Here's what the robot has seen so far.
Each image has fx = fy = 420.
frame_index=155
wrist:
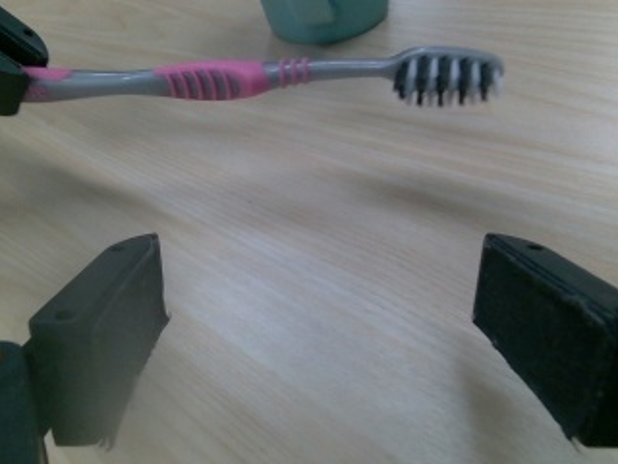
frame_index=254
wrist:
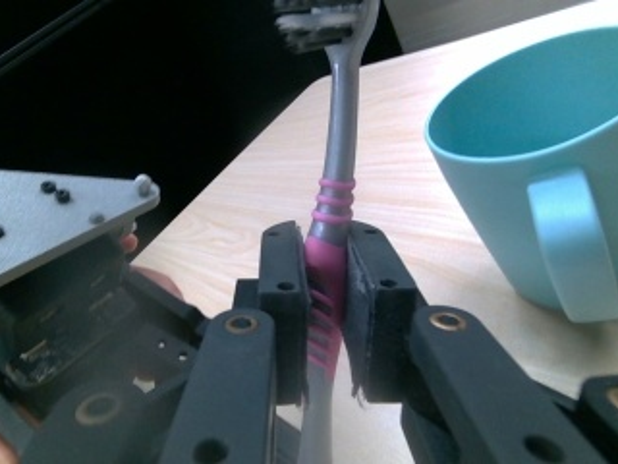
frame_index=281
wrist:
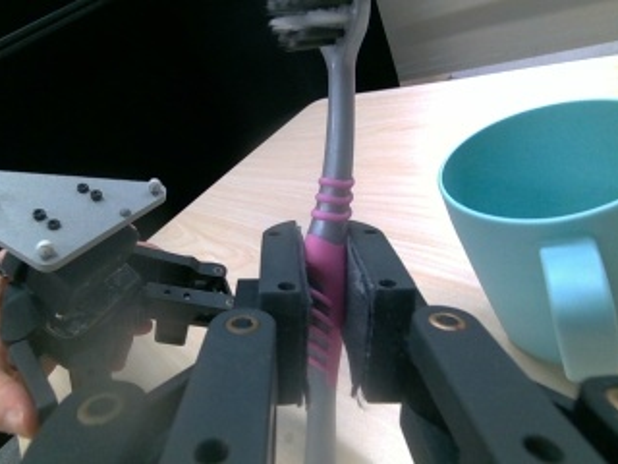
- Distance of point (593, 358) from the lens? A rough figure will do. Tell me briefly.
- Somewhere near 15 centimeters.
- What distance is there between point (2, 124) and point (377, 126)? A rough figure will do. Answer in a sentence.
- The distance is about 101 centimeters.
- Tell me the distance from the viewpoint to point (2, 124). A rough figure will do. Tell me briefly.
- Looks like 102 centimeters.
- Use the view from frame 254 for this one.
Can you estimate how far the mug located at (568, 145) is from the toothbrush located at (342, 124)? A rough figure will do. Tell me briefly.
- Estimated: 9 centimeters.
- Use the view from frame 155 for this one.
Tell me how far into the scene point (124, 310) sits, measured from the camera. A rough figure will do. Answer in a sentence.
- It's 7 centimeters away.
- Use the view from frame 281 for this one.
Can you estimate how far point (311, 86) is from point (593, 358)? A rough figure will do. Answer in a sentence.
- The distance is about 158 centimeters.
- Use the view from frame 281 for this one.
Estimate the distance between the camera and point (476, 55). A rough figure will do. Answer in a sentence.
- That's 156 centimeters.
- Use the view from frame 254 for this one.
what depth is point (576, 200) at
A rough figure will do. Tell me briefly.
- Looks like 14 centimeters.
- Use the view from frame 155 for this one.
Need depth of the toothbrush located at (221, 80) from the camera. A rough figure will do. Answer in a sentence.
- The depth is 13 centimeters.
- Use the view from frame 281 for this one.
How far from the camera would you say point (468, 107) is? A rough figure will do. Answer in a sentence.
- I'd say 47 centimeters.
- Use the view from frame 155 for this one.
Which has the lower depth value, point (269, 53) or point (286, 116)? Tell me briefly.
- Point (286, 116), I think.
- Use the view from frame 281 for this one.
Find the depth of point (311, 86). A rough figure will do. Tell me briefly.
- 161 centimeters, roughly.
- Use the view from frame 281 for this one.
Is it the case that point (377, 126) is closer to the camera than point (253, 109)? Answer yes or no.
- Yes
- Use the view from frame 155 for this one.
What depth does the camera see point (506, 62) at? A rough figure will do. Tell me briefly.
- About 19 centimeters from the camera.
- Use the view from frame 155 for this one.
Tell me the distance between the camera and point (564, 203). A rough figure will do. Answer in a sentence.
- It's roughly 14 centimeters from the lens.
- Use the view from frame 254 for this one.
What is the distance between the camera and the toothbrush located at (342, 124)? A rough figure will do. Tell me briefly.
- Around 9 centimeters.
